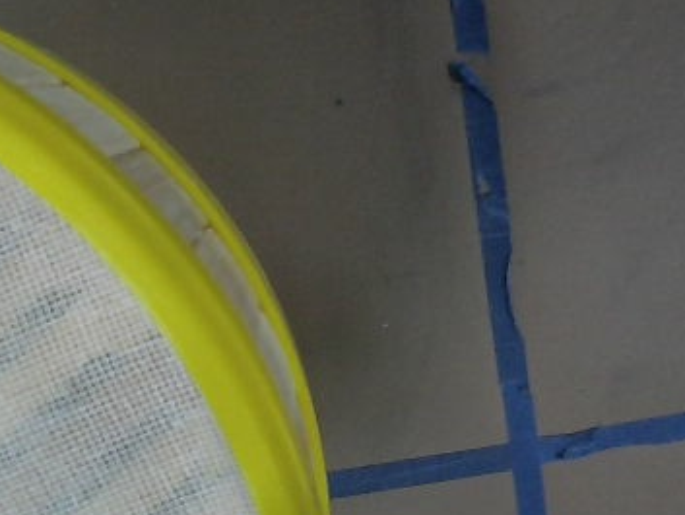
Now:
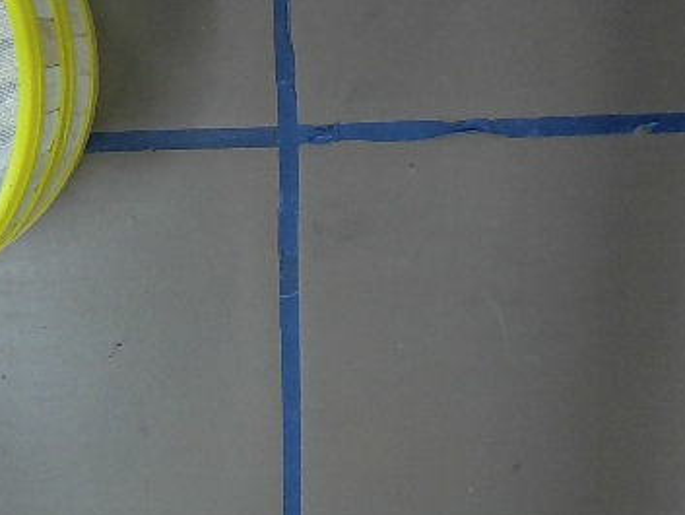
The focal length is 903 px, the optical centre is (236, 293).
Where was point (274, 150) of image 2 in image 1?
[507, 475]
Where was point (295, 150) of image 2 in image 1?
[539, 470]
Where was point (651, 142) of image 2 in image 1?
out of view
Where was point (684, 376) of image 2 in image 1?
out of view
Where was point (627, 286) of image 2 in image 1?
out of view
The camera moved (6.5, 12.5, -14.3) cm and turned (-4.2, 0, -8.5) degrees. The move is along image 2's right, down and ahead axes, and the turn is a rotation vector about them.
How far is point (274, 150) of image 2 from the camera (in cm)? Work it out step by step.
Same point in image 1: (507, 475)
Lens distortion: small
Without the rotation = (507, 475) rotated by (4.2, 0, 8.5) degrees = (479, 445)
Parallax in y = 445 - 150 = 295 px
Pixels from centre = 445 - 293 = 152 px
Depth = (focal length * move down - pixels from centre * move ahead) / parallax = (903 * 12.5 - 152 * (-14.3)) / 295 = (11287.5 - (-2173.6)) / 295 = 13461.1 / 295 = 45.6 cm
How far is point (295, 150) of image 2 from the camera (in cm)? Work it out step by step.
Same point in image 1: (539, 470)
Lens distortion: small
Without the rotation = (539, 470) rotated by (4.2, 0, 8.5) degrees = (511, 444)
Parallax in y = 444 - 150 = 294 px
Pixels from centre = 444 - 293 = 151 px
Depth = (focal length * move down - pixels from centre * move ahead) / parallax = (903 * 12.5 - 151 * (-14.3)) / 294 = (11287.5 - (-2159.3)) / 294 = 13446.8 / 294 = 45.7 cm
